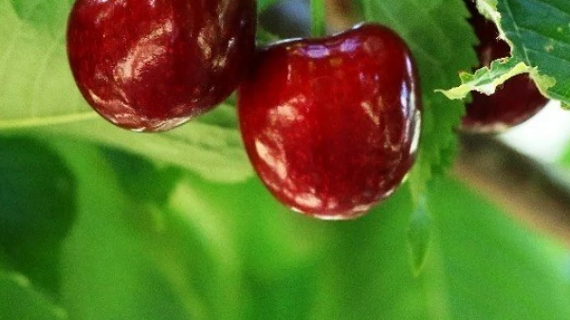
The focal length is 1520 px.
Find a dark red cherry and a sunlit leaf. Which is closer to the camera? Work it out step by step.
Dark red cherry: pixel (333, 120), depth ~ 18.3 cm
Sunlit leaf: pixel (30, 77), depth ~ 21.3 cm
Depths: 18.3 < 21.3
Answer: dark red cherry
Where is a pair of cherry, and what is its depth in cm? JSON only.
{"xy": [285, 85], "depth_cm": 18.4}
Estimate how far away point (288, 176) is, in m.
0.185
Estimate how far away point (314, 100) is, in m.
0.183
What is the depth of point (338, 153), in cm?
18.3
